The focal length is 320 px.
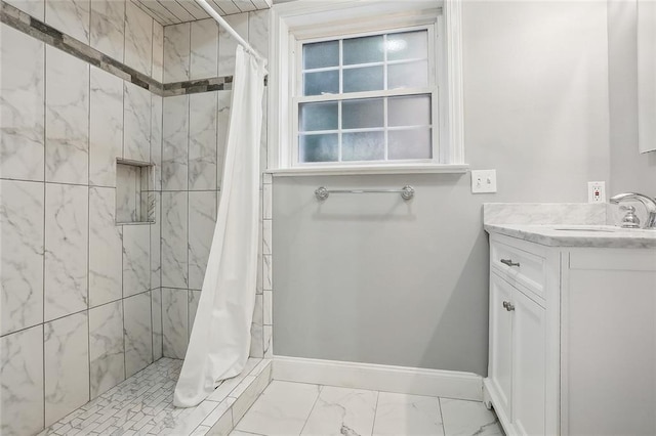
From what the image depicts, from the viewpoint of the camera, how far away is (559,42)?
5.08ft

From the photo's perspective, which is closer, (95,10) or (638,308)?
(638,308)

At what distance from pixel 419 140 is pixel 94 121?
171 centimetres

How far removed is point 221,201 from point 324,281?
2.37ft

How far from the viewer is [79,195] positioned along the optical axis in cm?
148

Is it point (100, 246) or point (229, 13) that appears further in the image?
point (229, 13)

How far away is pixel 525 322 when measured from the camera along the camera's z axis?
1128 mm

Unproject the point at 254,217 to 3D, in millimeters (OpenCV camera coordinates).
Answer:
(-388, -3, 1672)

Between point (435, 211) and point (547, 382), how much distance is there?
90 centimetres

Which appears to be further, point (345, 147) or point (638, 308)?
point (345, 147)

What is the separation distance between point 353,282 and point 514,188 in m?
0.96

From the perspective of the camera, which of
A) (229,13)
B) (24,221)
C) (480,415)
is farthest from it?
(229,13)

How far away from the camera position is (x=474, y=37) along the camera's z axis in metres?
1.63

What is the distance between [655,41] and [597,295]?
1125 mm

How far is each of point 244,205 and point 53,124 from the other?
0.87m

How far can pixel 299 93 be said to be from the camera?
199 cm

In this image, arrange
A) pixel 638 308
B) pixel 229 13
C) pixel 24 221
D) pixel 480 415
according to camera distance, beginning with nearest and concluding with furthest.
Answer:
pixel 638 308, pixel 24 221, pixel 480 415, pixel 229 13

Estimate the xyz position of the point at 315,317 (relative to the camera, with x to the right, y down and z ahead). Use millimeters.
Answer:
(-74, 575, 1819)

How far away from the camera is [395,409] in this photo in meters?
1.55

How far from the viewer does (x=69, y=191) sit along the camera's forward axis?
56.6 inches

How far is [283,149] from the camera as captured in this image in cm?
187

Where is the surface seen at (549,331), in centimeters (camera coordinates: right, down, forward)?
(65, 33, 93)

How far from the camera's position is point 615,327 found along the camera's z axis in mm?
877
